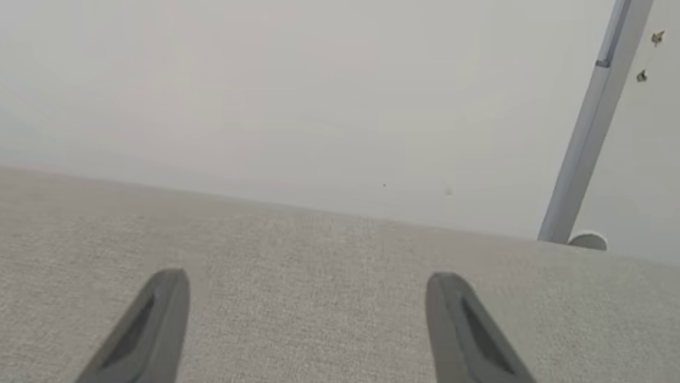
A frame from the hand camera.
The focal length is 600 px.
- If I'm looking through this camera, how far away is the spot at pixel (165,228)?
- ~390 millimetres.
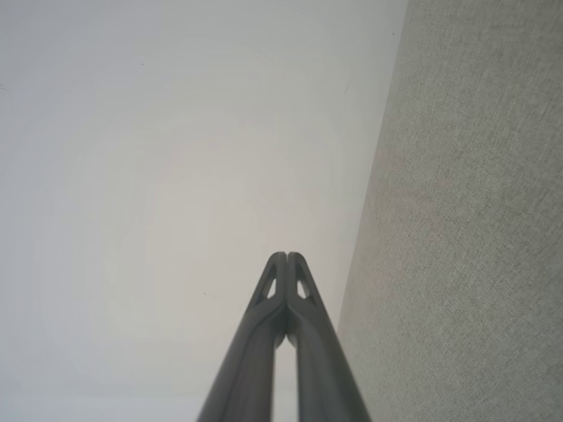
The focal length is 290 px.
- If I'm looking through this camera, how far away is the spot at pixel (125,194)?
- ~533 millimetres.
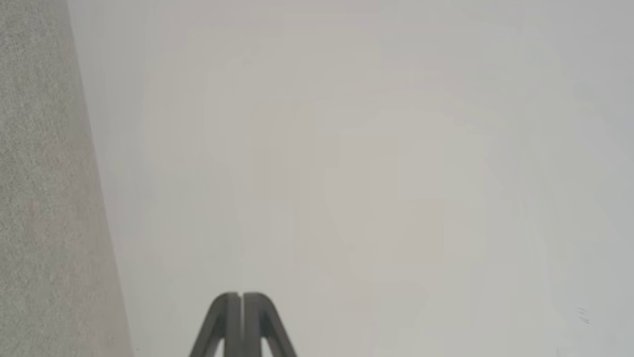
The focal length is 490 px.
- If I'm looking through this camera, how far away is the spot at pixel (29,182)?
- ~251 millimetres.
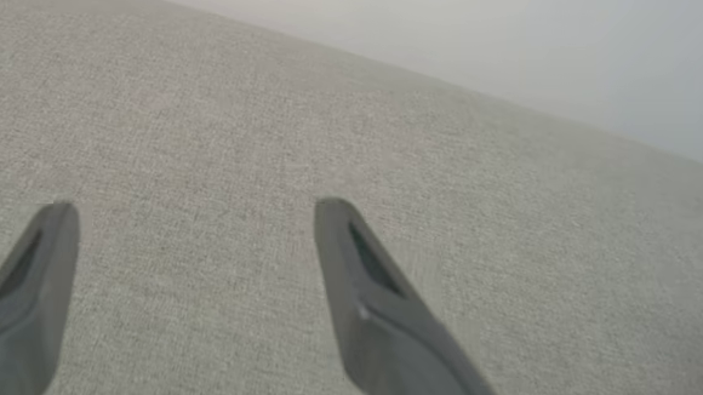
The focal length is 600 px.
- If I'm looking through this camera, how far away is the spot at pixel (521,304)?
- ~314 millimetres.
